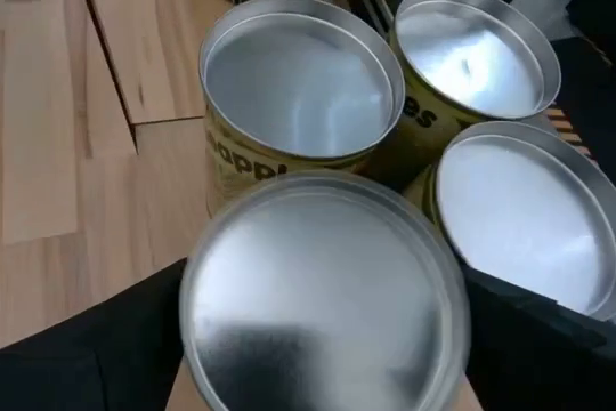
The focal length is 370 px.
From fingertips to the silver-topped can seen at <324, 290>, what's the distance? 0.025 m
